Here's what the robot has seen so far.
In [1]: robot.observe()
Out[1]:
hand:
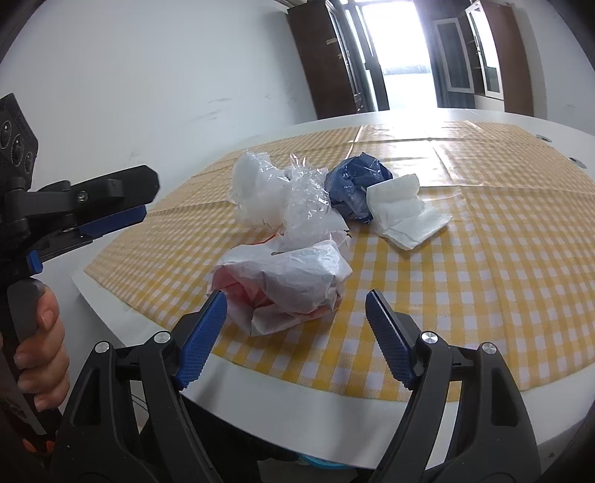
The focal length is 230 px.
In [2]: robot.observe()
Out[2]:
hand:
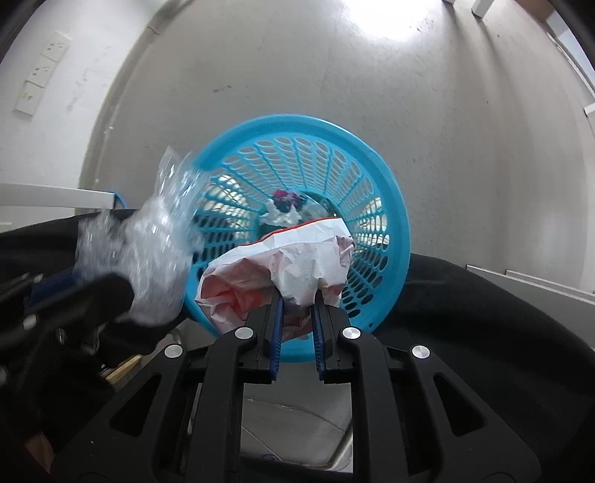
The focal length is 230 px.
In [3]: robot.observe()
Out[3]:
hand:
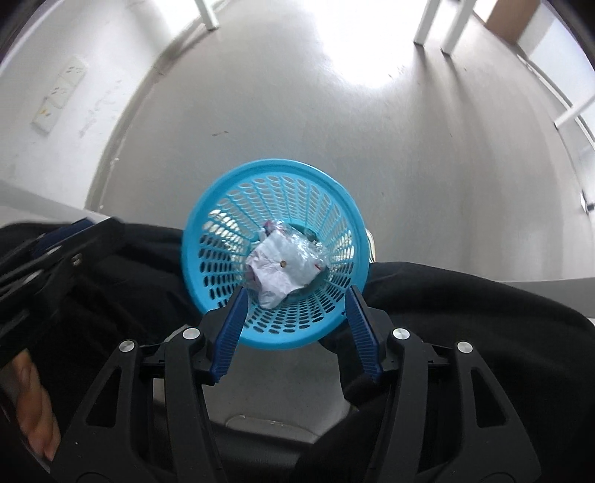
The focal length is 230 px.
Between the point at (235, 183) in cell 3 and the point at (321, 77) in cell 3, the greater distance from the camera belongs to the point at (321, 77) in cell 3.
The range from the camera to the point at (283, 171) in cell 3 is 12.7 inches.
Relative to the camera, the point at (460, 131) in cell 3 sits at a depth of 22.9 inches.
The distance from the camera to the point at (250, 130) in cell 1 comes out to 50.3 inches.
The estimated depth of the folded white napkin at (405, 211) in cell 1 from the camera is 9.0 inches.
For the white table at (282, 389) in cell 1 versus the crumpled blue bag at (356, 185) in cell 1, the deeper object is the crumpled blue bag.
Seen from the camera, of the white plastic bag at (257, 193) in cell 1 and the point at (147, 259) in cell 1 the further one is the point at (147, 259) in cell 1.
